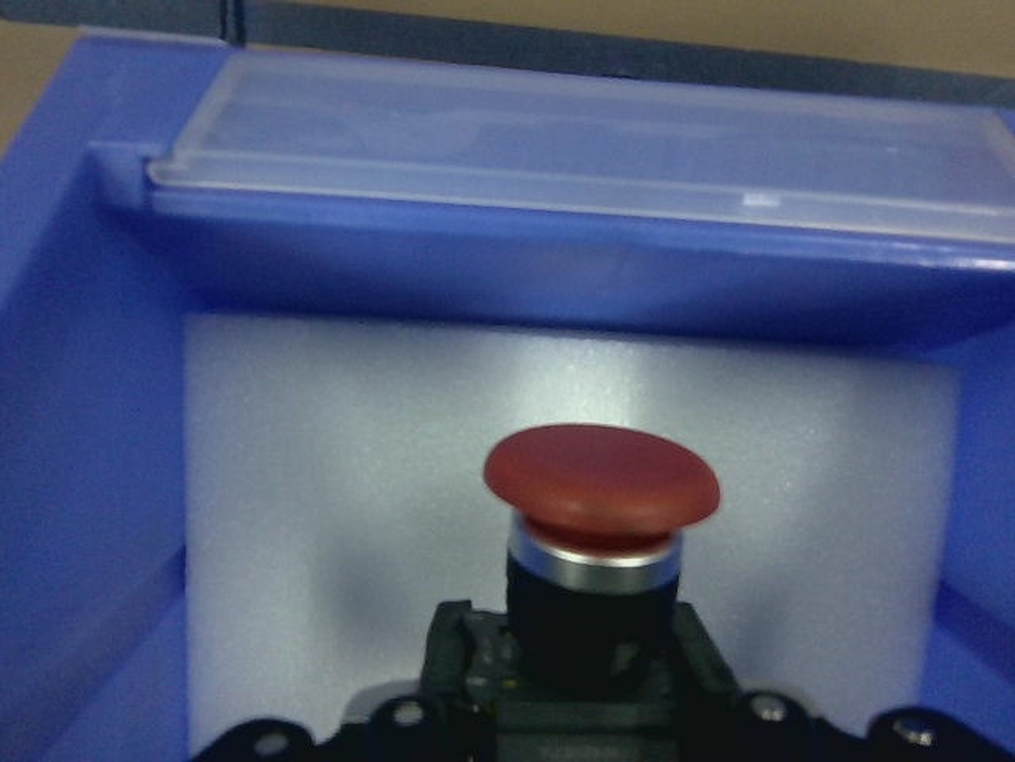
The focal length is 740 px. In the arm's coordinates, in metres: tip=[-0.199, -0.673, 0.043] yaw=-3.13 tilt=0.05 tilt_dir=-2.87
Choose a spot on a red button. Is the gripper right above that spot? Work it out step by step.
Red button: at (597, 488)
Spot straight below the gripper: (564, 646)
Error right in the picture ≈ 0.002 m
Error up in the picture ≈ 0.042 m
Picture right, in the arm's axes = (cos(yaw), sin(yaw)) = (cos(-3.13), sin(-3.13)) = (-1.000, -0.012)
Picture up, in the arm's axes = (-sin(yaw), cos(yaw)) = (0.012, -1.000)
Move = error right * picture right + error up * picture up = 0.002 * (-1.000, -0.012) + 0.042 * (0.012, -1.000) = (-0.001, -0.042) m
New position = tip + move = (-0.199, -0.673) + (-0.001, -0.042) = (-0.200, -0.715) m
Distance to move = sqrt((-0.001)^2 + (-0.042)^2) = 0.042 m
Lined up (within 0.02 m)? 0.042 >= 0.02, so no
